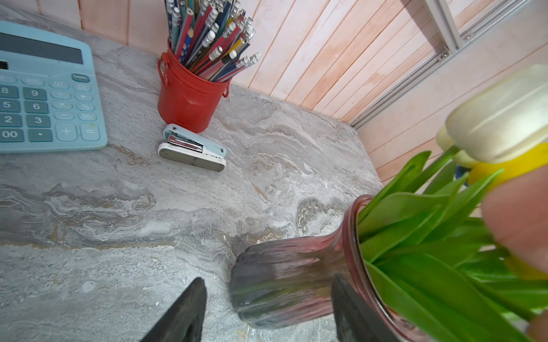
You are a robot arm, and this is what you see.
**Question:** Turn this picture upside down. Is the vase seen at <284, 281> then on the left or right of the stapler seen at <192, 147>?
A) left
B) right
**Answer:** A

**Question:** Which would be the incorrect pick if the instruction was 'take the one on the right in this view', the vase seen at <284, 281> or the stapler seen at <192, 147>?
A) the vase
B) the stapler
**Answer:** B

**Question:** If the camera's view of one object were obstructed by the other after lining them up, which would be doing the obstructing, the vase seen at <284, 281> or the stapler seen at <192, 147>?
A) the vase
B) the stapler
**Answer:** A

